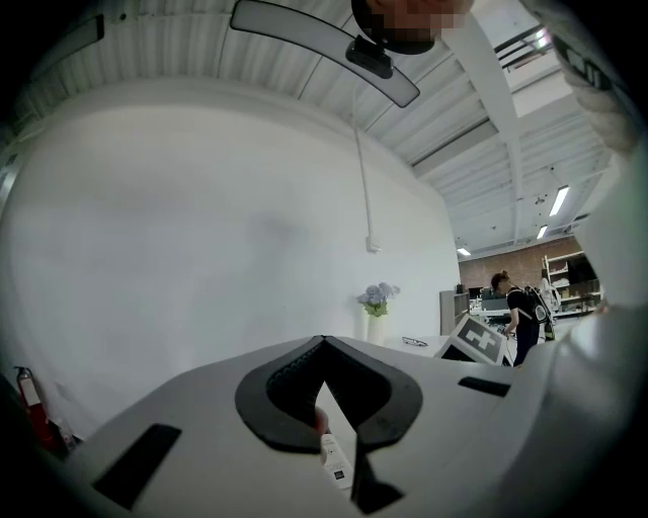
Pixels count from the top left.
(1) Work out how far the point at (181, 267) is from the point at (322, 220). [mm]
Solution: 666 mm
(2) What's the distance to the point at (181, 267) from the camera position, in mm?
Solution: 444 mm
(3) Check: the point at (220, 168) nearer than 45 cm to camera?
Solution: no
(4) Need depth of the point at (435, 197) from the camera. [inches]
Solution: 75.4 in
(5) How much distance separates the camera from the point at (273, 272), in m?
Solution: 0.614 m
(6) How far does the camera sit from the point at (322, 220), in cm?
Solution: 78.7 cm
